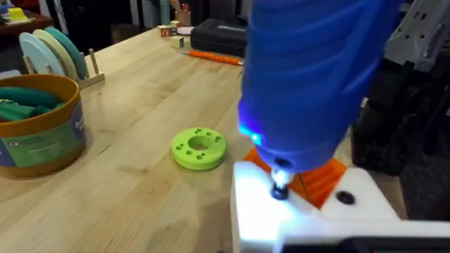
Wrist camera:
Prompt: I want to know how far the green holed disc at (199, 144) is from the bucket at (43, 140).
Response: 21.5 centimeters.

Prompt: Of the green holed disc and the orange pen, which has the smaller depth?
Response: The green holed disc.

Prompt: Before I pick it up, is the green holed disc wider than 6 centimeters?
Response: Yes.

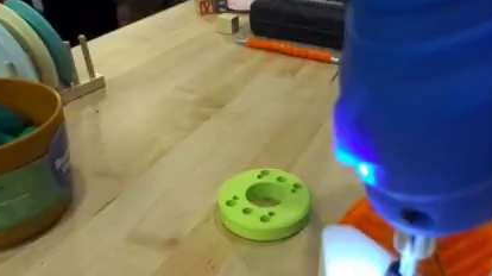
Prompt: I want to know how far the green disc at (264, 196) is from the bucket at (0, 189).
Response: 21.5 centimeters.

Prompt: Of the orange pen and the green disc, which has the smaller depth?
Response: The green disc.

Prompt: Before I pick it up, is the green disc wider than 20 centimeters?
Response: No.

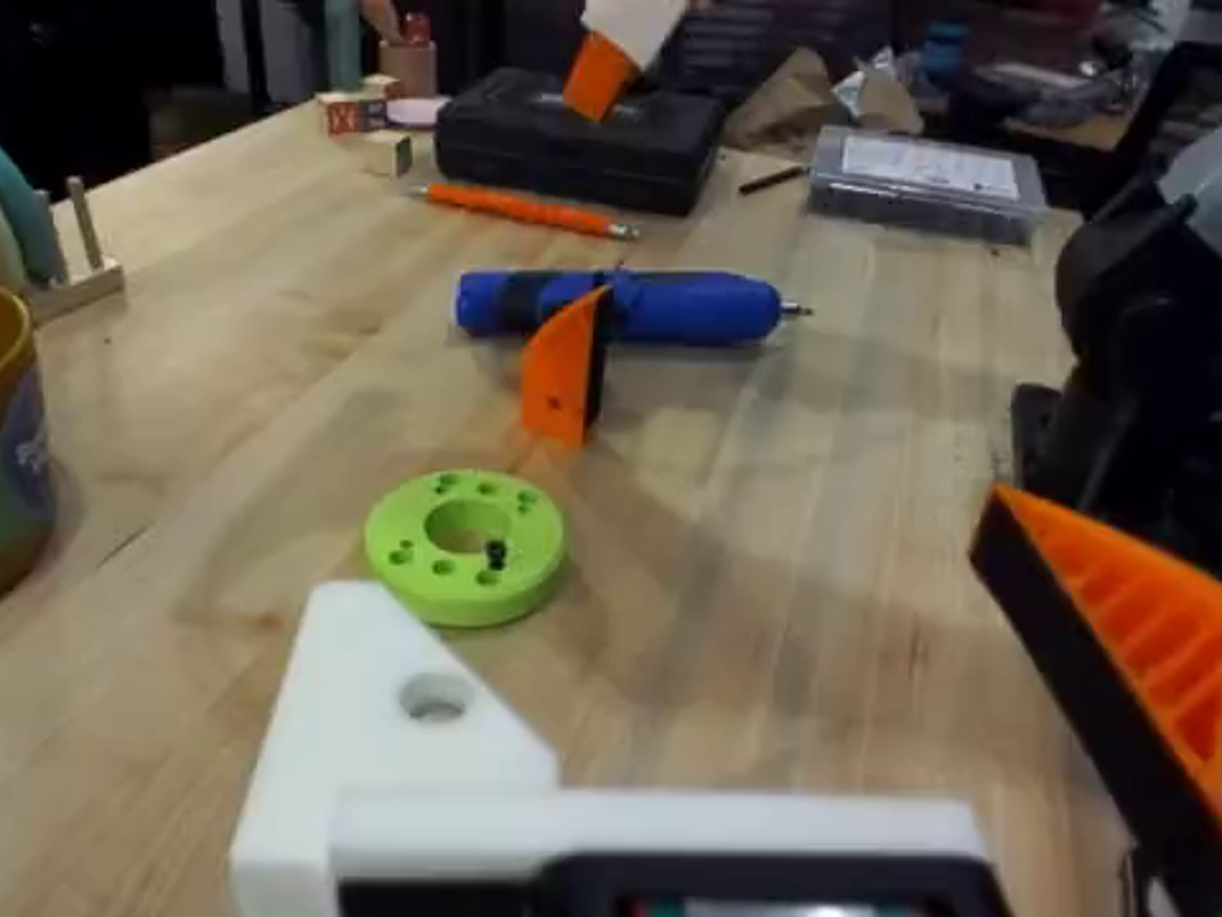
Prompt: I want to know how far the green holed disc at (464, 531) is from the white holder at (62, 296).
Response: 33.1 centimeters.

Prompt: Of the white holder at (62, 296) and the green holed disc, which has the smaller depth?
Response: The green holed disc.

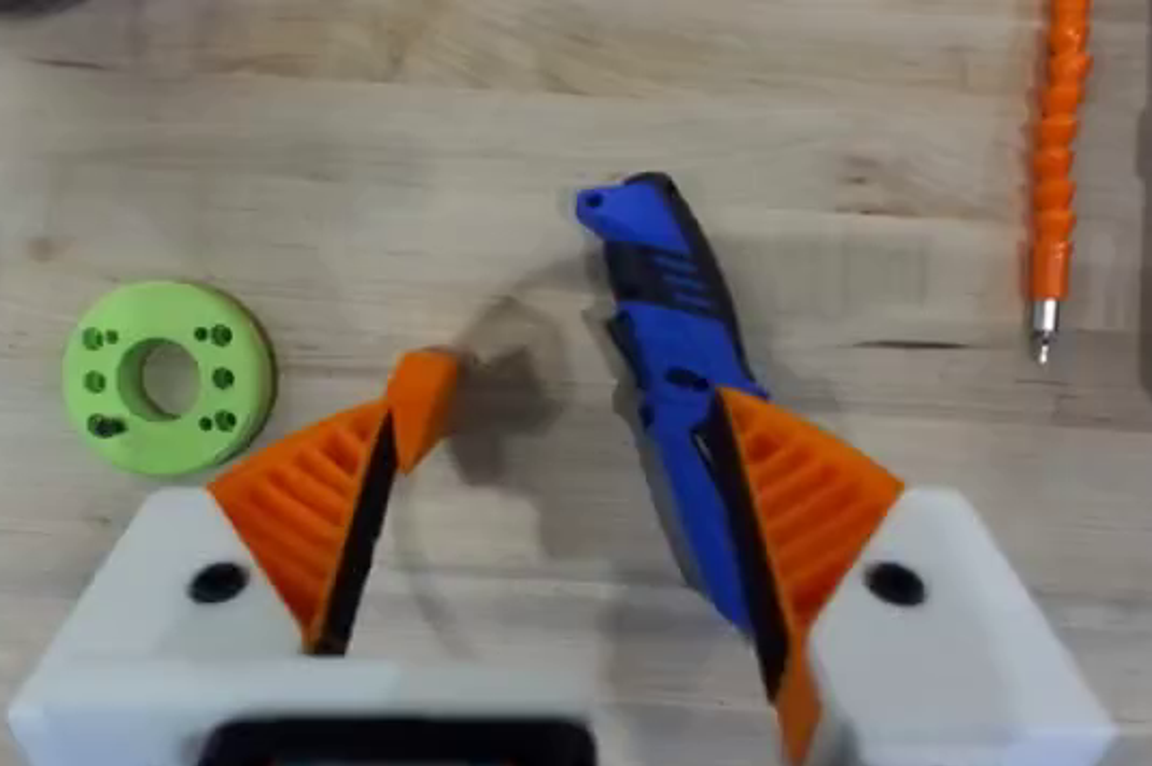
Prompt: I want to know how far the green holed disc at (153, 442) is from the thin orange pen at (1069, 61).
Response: 43.9 centimeters.

